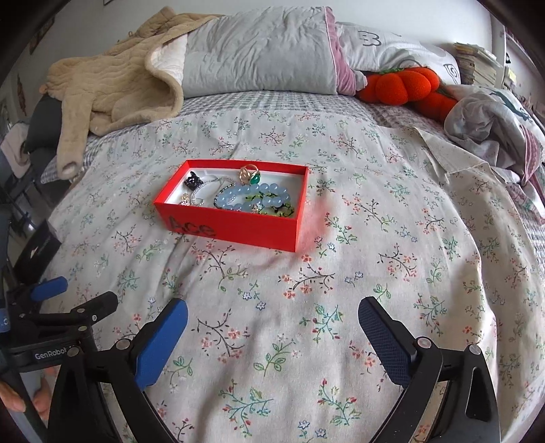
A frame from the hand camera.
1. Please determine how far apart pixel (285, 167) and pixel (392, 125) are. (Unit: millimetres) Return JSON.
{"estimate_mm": 445}
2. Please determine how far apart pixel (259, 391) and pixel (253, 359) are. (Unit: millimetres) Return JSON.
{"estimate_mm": 31}
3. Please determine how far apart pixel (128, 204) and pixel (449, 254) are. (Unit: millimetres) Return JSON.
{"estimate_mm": 521}
